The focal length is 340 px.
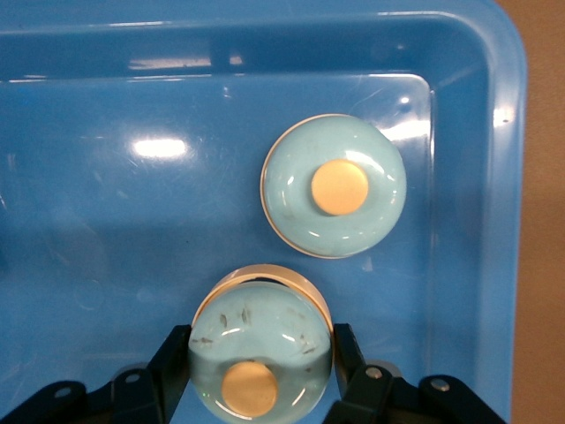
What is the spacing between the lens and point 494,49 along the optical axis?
0.126 meters

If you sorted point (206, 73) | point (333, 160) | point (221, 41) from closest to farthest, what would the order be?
point (333, 160)
point (221, 41)
point (206, 73)

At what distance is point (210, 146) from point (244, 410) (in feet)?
0.373

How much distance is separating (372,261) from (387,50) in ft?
0.312

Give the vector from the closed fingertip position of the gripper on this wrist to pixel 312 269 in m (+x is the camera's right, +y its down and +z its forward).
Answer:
(0.025, -0.032, 0.003)

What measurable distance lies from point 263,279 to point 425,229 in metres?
0.081

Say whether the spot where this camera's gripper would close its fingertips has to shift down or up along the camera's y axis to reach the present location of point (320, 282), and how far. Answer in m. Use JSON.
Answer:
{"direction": "up", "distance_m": 0.026}

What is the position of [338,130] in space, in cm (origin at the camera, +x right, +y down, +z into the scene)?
(2.1, -3.2, 13.2)

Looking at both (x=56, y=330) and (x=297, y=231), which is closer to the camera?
(x=297, y=231)

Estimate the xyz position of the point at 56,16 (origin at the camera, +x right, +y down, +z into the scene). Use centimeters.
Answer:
(-9.1, -7.9, 13.6)

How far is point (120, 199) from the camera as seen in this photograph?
0.170 meters

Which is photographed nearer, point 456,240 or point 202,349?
point 202,349

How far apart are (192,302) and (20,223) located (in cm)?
9.8

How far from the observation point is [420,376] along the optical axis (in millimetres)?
168

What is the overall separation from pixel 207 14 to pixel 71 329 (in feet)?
0.546

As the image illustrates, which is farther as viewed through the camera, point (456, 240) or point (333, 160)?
point (456, 240)

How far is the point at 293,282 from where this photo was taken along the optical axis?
0.142m

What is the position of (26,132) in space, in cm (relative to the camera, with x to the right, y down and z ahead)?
(-12.9, -4.1, 17.0)

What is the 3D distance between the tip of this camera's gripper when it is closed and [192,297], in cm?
4.0

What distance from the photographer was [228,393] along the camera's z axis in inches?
4.58

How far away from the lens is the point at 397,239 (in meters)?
0.163

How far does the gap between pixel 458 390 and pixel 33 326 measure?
19.9 cm

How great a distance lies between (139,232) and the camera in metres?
0.171

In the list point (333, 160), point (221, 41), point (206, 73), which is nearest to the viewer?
point (333, 160)

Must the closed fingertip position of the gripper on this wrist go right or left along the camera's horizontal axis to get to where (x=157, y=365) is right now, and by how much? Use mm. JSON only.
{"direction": "left", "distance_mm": 34}

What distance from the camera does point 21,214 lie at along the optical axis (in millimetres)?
174

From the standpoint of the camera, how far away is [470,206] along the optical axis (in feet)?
0.454
